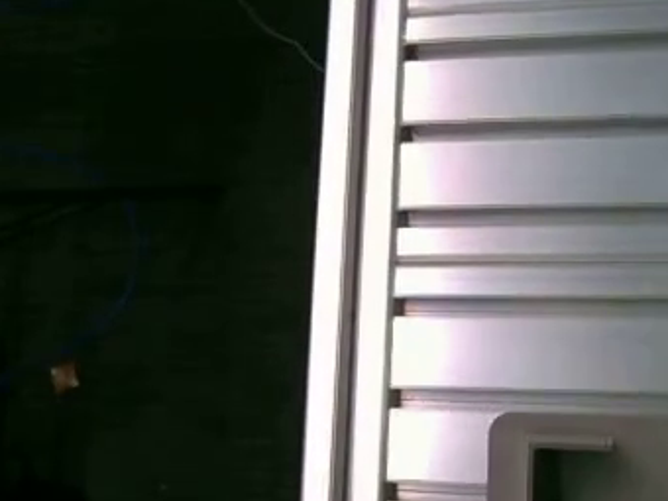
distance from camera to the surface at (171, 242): 1.4 m
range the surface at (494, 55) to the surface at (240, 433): 1.1 m
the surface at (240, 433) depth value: 1.3 m
